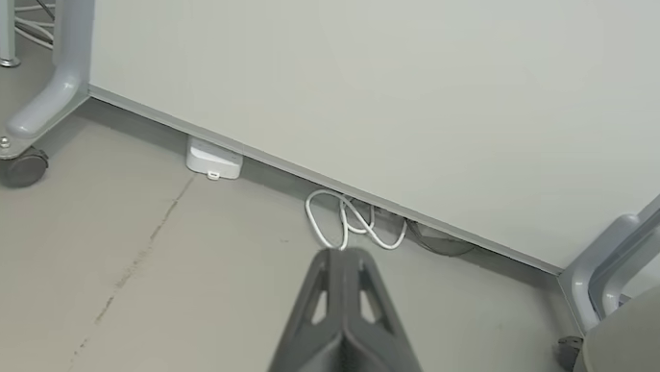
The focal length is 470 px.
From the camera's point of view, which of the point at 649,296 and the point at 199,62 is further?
the point at 199,62

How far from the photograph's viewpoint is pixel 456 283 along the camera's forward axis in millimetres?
870

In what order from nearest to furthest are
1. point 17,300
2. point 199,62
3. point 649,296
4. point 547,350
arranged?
point 17,300 < point 649,296 < point 199,62 < point 547,350

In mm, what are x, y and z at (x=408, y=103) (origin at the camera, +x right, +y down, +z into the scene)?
(123, -127, 736)

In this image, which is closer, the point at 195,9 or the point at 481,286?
the point at 195,9

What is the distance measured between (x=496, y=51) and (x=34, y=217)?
67.3 cm

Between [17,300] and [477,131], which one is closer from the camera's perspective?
[17,300]

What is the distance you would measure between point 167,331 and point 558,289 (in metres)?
0.800

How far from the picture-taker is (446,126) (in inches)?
29.54

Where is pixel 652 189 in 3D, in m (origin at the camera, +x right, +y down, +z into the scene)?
(0.554, 0.005, 0.776)

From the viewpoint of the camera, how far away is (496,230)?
0.860 metres

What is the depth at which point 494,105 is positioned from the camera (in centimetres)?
72.3

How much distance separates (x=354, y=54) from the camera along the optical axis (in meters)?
0.702

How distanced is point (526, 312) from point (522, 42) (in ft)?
1.665

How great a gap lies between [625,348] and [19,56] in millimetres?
1102

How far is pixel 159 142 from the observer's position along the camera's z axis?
85.8 centimetres

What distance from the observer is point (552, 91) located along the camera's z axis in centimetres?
70.0

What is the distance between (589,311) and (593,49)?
47.4cm

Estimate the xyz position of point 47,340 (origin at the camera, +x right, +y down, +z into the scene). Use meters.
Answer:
(-0.313, 0.172, 0.522)

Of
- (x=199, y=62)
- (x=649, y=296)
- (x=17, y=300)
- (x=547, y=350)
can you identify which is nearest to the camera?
(x=17, y=300)

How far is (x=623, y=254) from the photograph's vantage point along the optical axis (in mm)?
862

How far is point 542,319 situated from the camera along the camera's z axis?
34.49 inches

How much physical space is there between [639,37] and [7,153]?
2.831 ft
